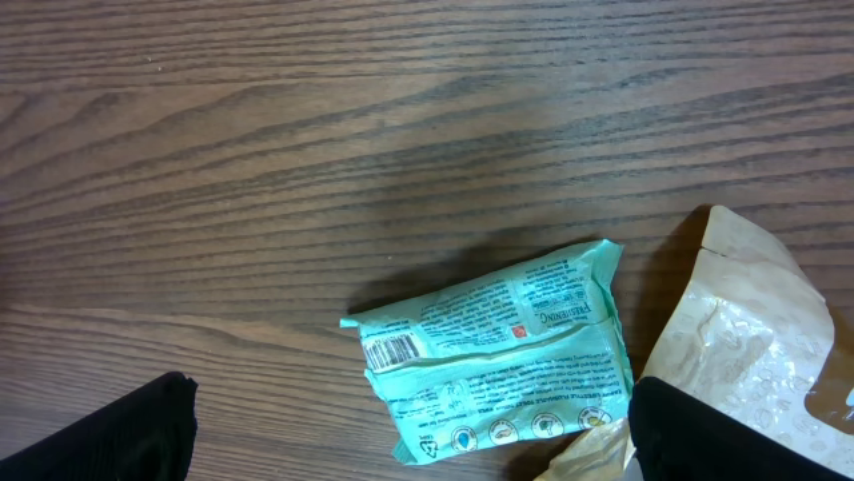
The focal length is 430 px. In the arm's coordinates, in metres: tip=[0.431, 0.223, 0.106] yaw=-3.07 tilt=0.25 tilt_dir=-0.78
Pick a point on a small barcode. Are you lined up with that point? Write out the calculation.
Small barcode: pixel (390, 352)
Where the gripper would land: (464, 259)
Offset right in the picture: about -0.030 m
Offset up in the picture: about -0.040 m
Picture right, in the arm's axes = (cos(yaw), sin(yaw)) = (cos(-3.07), sin(-3.07)) = (-0.997, -0.072)
Picture up, in the arm's axes = (-sin(yaw), cos(yaw)) = (0.072, -0.997)
Move = offset right * picture right + offset up * picture up = -0.030 * (-0.997, -0.072) + (-0.040) * (0.072, -0.997) = (0.027, 0.042) m
New position = tip + move = (0.431, 0.223) + (0.027, 0.042) = (0.458, 0.265) m
Distance to move = sqrt(0.027^2 + 0.042^2) = 0.050 m
Lined up (within 0.02 m)? 0.050 >= 0.02, so no
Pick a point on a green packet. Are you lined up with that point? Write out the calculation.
Green packet: pixel (499, 369)
Where the gripper would land: (464, 259)
Offset right in the picture: about 0.019 m
Offset up in the picture: about -0.040 m
Picture right, in the arm's axes = (cos(yaw), sin(yaw)) = (cos(-3.07), sin(-3.07)) = (-0.997, -0.072)
Picture up, in the arm's axes = (-sin(yaw), cos(yaw)) = (0.072, -0.997)
Move = offset right * picture right + offset up * picture up = 0.019 * (-0.997, -0.072) + (-0.040) * (0.072, -0.997) = (-0.022, 0.039) m
New position = tip + move = (0.431, 0.223) + (-0.022, 0.039) = (0.409, 0.262) m
Distance to move = sqrt((-0.022)^2 + 0.039^2) = 0.045 m
Lined up (within 0.02 m)? 0.045 >= 0.02, so no
